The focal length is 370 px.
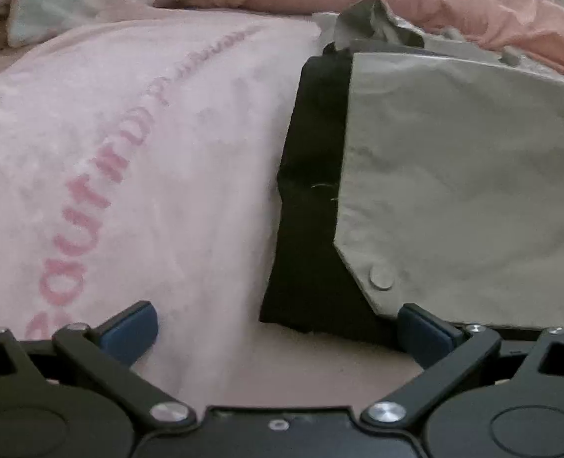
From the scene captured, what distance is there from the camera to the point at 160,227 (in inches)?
7.24

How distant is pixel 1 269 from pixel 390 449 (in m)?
0.19

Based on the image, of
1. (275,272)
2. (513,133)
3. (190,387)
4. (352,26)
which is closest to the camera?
(190,387)

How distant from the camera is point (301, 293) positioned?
0.508 feet

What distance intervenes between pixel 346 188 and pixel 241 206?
5.7cm

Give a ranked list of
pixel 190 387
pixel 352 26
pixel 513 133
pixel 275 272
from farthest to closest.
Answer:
pixel 352 26, pixel 513 133, pixel 275 272, pixel 190 387

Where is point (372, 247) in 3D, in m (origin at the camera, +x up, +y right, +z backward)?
(-0.009, 0.042, -0.173)

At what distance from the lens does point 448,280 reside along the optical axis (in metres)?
0.16

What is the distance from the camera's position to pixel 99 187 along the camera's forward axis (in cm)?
20.3

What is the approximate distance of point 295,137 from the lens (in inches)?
8.69

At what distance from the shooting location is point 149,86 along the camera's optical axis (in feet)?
1.01

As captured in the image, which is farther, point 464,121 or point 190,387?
point 464,121

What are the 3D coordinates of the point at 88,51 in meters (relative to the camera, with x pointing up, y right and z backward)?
(0.224, -0.241, -0.385)

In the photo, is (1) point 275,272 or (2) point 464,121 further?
(2) point 464,121

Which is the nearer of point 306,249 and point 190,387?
point 190,387

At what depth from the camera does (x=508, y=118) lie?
218 mm

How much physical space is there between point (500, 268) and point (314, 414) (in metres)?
0.15

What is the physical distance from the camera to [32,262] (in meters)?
0.16

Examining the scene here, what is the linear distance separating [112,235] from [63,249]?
0.03m

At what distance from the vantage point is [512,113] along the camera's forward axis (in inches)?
8.60

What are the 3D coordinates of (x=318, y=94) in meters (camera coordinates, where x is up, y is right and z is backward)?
(0.091, 0.025, -0.240)

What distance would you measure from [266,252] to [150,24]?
47.6 centimetres

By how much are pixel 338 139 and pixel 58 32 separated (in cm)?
56.7
